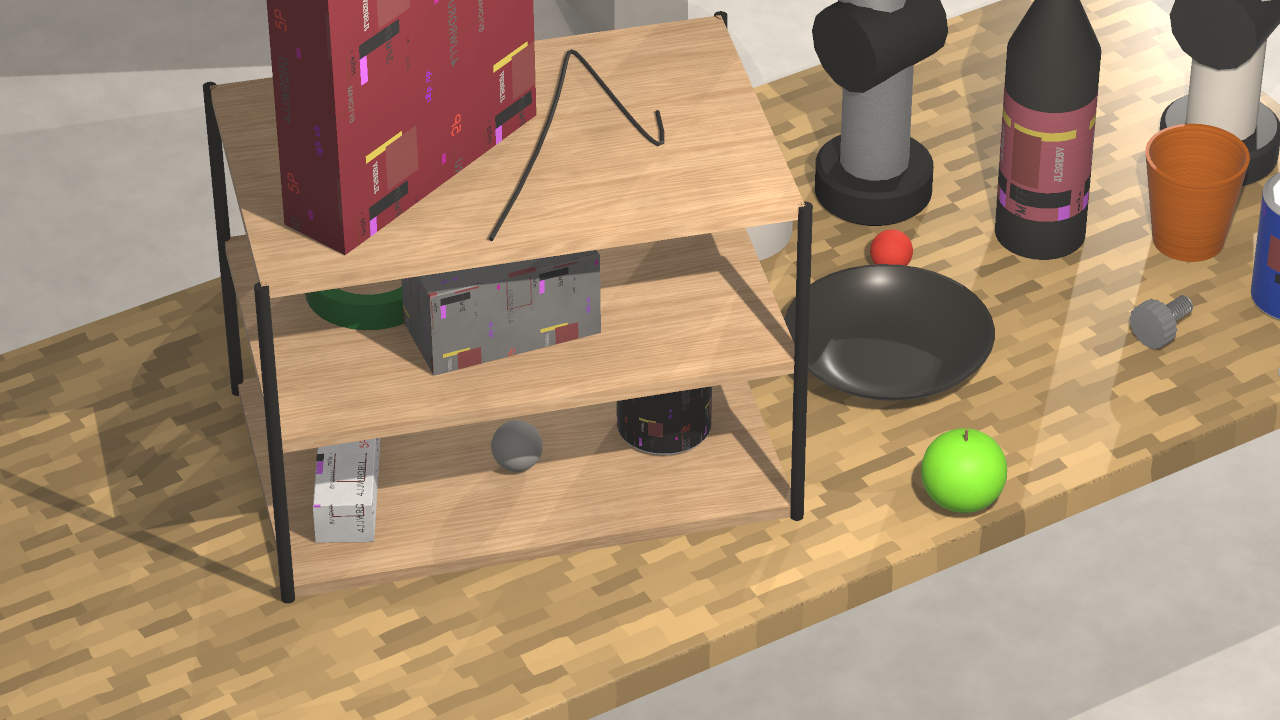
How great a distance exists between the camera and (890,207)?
3232mm

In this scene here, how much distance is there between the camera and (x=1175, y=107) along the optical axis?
331.7cm

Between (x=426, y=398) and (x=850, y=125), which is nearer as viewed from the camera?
(x=426, y=398)

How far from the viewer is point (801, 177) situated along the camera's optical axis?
129.94 inches

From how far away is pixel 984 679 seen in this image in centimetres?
372.6

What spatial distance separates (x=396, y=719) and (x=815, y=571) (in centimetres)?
34.6

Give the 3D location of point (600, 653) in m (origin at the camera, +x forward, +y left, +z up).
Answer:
(2.851, 0.029, -0.216)

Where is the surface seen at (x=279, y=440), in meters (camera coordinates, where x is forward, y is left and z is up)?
(2.794, 0.260, -0.058)

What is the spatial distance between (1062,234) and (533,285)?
56.0 centimetres

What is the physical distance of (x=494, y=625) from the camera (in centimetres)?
287.5

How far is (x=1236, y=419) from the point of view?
3.053 m

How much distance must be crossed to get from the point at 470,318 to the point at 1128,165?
734 millimetres

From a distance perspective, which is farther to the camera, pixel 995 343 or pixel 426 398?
pixel 995 343

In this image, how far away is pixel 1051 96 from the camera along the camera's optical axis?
3105 millimetres

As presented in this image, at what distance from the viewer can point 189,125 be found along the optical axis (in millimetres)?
4431

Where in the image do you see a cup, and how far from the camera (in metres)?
(1193, 188), 3.145 metres

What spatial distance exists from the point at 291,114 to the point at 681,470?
482mm
